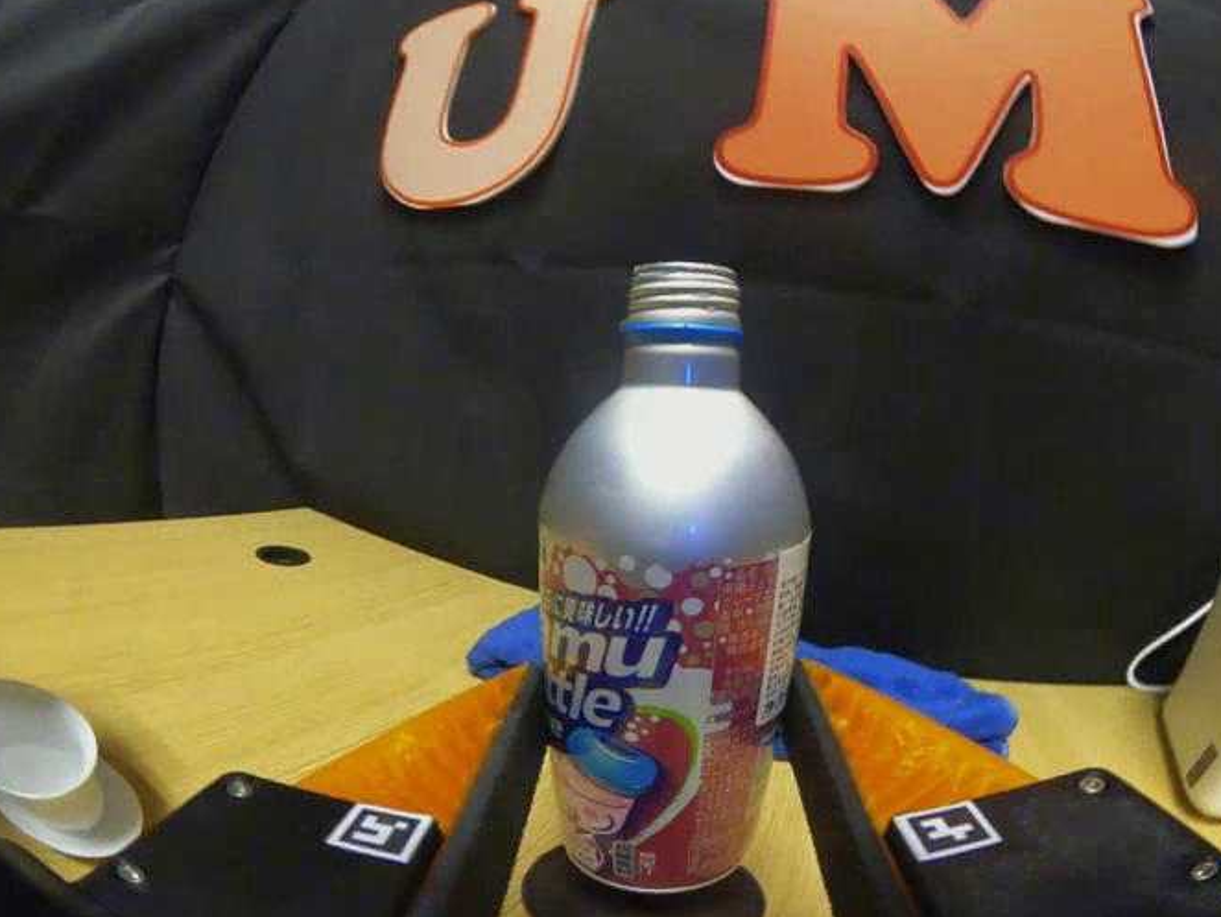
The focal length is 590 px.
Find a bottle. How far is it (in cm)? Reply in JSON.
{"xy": [675, 512], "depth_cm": 10.3}
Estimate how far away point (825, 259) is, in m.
0.346
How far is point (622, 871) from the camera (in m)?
0.106
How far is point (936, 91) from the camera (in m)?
0.296
